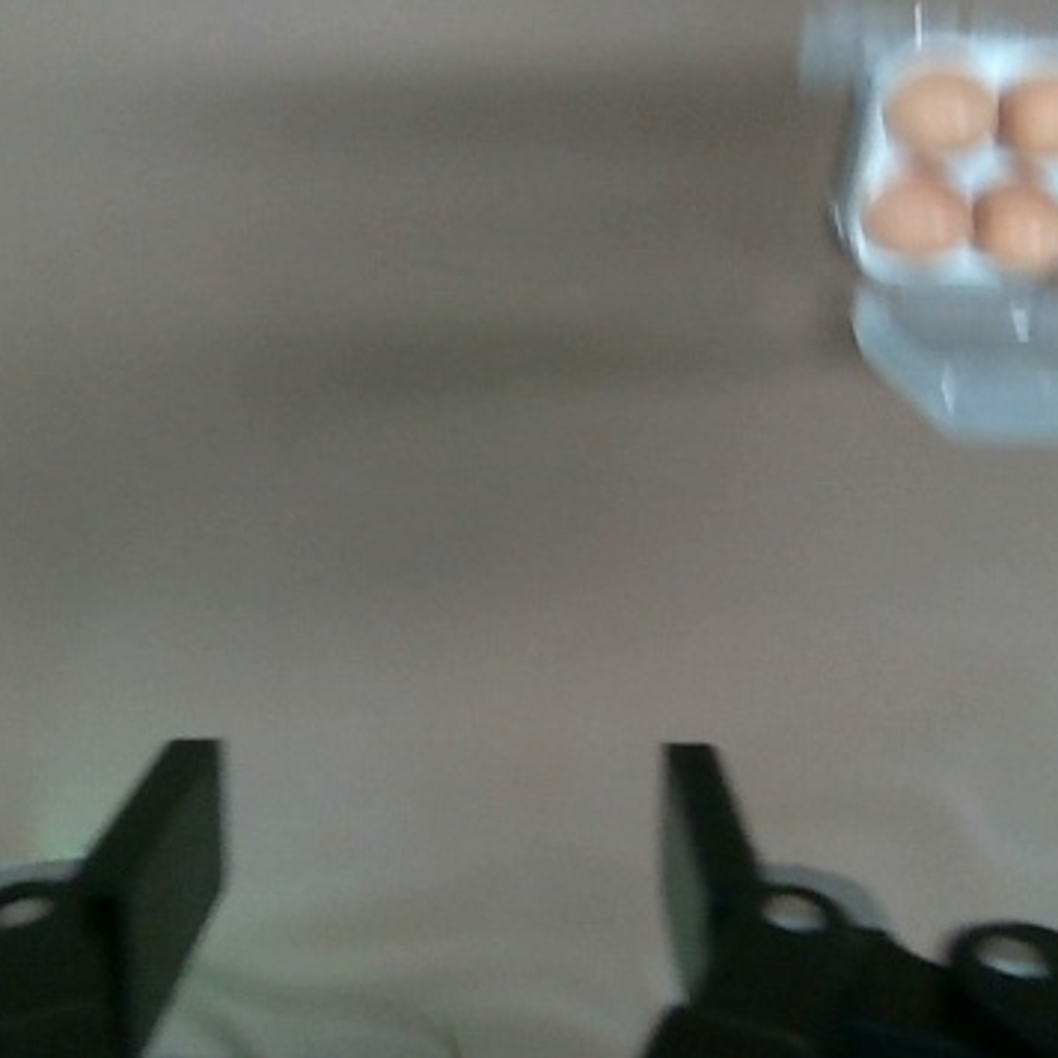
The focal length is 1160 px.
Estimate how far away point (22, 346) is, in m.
0.502
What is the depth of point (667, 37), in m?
0.479
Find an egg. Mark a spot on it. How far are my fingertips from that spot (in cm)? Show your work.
Where the fingertips would meet: at (442, 796), depth ≈ 16.4 cm
Egg: at (1023, 230), depth ≈ 47.8 cm
Forward = object depth - fingertip depth = 47.8 - 16.4 = 31.4 cm
Right of the fingertips ≈ 22.2 cm
Down from the fingertips ≈ -11.6 cm
Distance = sqrt(forward^2 + right^2 + down^2) = sqrt(31.4^2 + 22.2^2 + (-11.6)^2) = 40.2 cm
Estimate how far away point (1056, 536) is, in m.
0.621
